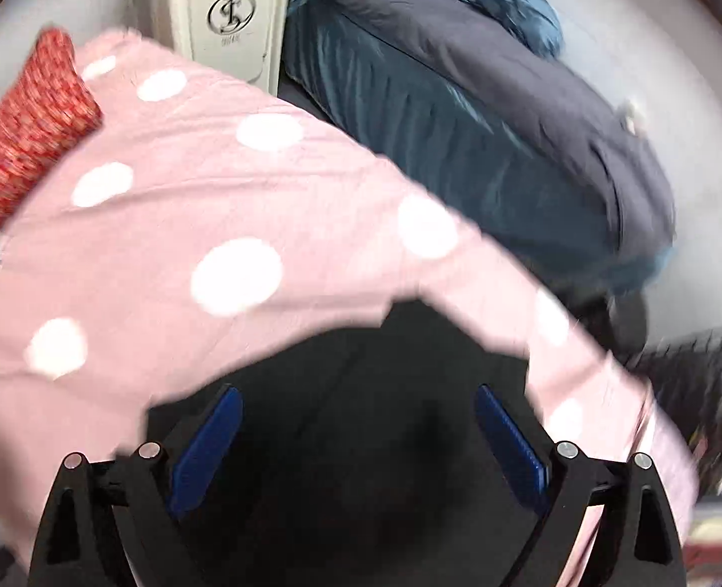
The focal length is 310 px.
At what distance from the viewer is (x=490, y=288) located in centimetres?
32.7

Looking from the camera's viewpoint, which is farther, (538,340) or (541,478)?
(538,340)

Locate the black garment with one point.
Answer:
(353, 456)

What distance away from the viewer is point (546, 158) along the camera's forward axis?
60.4cm

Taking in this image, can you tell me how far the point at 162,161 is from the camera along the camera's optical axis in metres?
0.26

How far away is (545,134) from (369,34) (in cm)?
66.3

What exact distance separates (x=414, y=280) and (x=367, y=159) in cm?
17.1

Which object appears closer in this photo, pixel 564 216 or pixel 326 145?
pixel 326 145

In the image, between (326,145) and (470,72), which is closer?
(326,145)

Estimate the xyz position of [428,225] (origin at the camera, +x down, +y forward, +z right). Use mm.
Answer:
(-77, 339, 77)

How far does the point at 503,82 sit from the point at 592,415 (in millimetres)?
780

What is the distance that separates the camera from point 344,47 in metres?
0.85

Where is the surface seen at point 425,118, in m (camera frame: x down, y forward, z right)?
(-0.547, 0.834, 0.201)

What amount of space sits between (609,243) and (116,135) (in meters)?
0.94

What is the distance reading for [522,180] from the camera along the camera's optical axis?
70.0cm

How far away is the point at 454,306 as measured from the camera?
30.5 centimetres

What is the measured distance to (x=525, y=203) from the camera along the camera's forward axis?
730 millimetres

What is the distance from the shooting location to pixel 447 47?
0.65 metres
